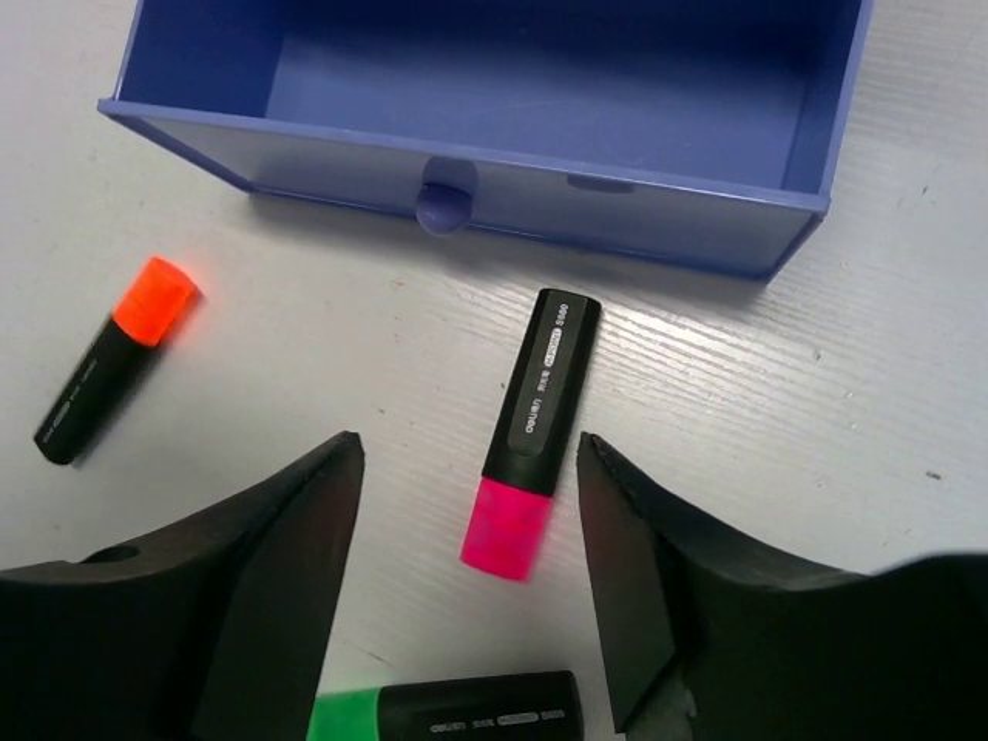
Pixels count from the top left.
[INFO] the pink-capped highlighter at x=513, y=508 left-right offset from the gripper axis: 1.3 cm right
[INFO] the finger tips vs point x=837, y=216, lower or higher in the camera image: lower
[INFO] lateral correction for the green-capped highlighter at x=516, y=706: 1.4 cm right
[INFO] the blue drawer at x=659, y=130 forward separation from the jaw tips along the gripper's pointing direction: 13.1 cm
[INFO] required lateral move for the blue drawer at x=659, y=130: right
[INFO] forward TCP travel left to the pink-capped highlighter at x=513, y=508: 1.8 cm
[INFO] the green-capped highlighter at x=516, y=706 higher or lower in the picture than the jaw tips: lower
